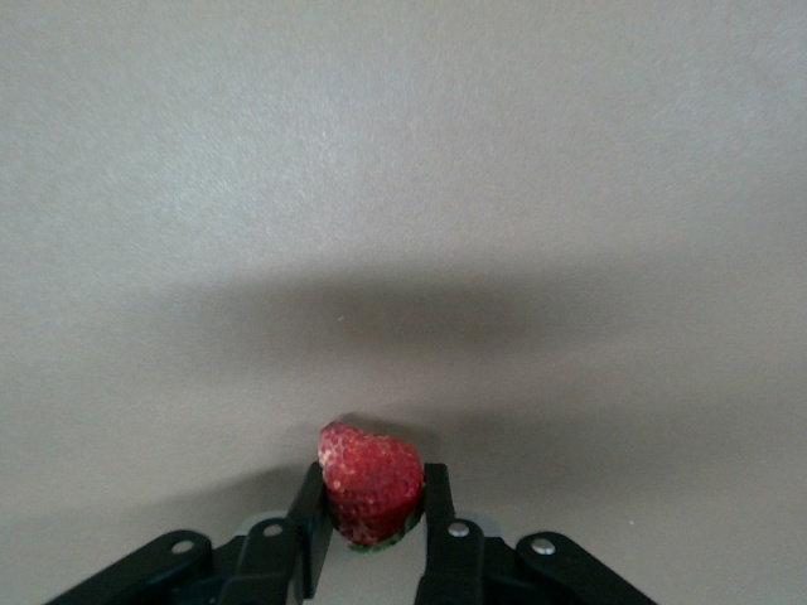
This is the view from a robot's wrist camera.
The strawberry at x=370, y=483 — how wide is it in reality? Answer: Approx. 1.1 in
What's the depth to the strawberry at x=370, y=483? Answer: Approx. 5.4 in
